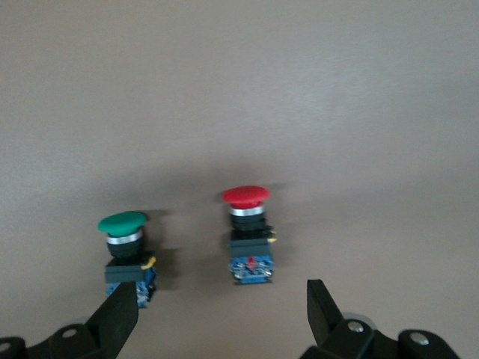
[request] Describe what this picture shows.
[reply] Two push buttons, one green and one red, lie on a plain greyish surface, with black gripper fingers at the bottom edge.
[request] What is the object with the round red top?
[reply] A push button
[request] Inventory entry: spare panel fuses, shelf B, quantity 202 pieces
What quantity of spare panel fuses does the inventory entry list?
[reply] 202 pieces
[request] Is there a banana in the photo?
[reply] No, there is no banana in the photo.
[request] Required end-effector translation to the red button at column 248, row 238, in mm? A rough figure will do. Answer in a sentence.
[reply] That's 18 mm to the right, 4 mm up and 74 mm forward.
